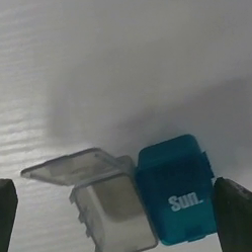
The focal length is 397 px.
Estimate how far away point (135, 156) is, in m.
0.18
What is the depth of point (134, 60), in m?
0.16
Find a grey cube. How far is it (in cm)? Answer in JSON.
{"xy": [113, 219], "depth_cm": 17.1}
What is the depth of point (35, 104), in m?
0.17
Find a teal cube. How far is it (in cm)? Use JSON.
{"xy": [177, 190], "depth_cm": 15.8}
